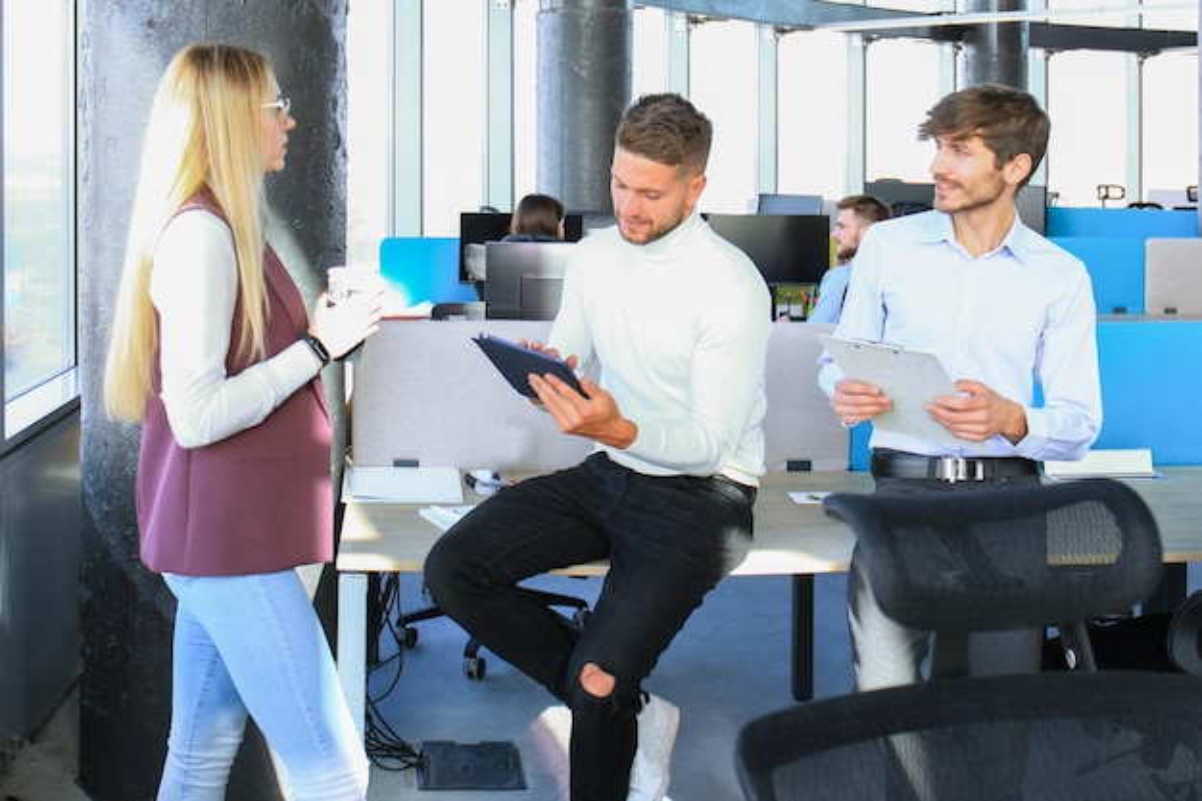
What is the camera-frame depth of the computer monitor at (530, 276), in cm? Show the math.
Edges: (485, 245), (575, 245)
Actual span parallel to the image plane ≈ 31.3 cm
Span in the image = 575 - 485 = 90 px
Focal length ≈ 1550 px
Distance from the camera = focal length * actual span / span in the image = 1550 * 31.3 / 90 = 539.1 cm
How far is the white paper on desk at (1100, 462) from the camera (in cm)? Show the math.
Edges: (1043, 465), (1153, 463)
Actual span parallel to the image plane ≈ 26.0 cm
Span in the image = sqrt((1153 - 1043)^2 + (465 - 463)^2) = 110 px
Distance from the camera = focal length * actual span / span in the image = 1550 * 26.0 / 110 = 366.4 cm
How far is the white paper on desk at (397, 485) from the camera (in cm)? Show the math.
Edges: (345, 485), (462, 485)
Actual span parallel to the image plane ≈ 25.6 cm
Span in the image = 462 - 345 = 117 px
Distance from the camera = focal length * actual span / span in the image = 1550 * 25.6 / 117 = 339.1 cm
